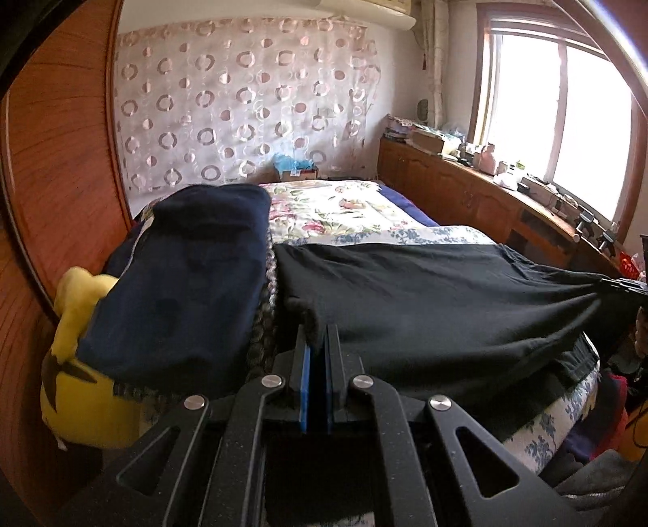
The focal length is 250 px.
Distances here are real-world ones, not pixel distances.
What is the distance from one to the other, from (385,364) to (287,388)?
4.93 inches

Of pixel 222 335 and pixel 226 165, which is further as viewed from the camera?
pixel 226 165

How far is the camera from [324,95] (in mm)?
1691

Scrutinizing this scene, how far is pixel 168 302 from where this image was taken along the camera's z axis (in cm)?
20.1

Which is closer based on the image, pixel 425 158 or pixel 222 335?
pixel 222 335

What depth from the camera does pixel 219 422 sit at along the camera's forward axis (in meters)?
0.062

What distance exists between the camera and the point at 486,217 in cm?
133.0

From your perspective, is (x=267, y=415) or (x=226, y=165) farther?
(x=226, y=165)

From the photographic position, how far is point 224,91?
141.8 centimetres

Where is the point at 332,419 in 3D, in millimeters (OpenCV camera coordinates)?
(5, 42, 64)

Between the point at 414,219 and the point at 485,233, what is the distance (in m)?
0.614

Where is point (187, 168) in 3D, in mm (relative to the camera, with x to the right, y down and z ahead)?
(-1035, -838, 1677)

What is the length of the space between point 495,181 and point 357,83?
1391 mm

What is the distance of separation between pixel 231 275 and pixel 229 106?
1.893 meters

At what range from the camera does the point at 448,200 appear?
5.260 feet

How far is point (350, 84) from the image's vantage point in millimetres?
1676

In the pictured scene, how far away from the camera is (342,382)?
0.253 ft

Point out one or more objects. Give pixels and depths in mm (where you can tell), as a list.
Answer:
- black T-shirt (425,300): 248 mm
- folded navy garment (182,275): 228 mm
- yellow plush toy (77,377)
- wooden cabinet (478,194): 1349 mm
